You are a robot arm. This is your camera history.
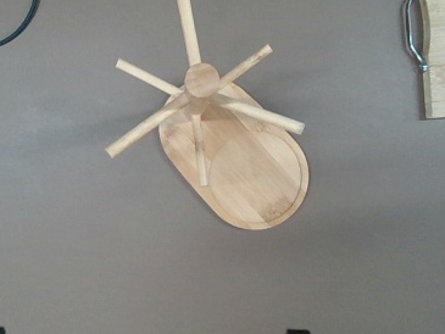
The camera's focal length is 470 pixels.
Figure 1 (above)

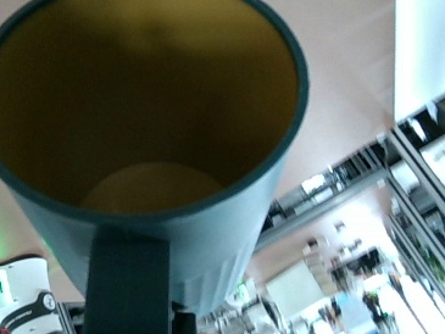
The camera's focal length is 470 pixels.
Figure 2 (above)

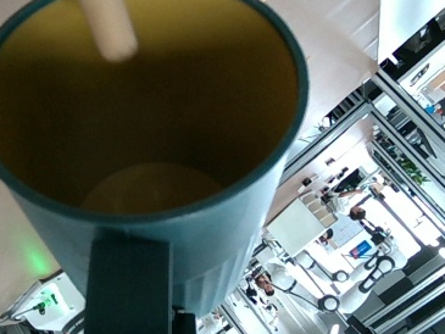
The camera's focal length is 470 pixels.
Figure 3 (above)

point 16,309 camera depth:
109.6cm
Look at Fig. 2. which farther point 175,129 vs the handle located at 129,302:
Point 175,129
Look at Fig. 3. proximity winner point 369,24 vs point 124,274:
Point 124,274
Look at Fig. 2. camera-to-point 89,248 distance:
10.3cm
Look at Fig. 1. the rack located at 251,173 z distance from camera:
61.8cm
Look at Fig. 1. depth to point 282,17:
62.5cm
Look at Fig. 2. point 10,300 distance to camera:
100.9cm
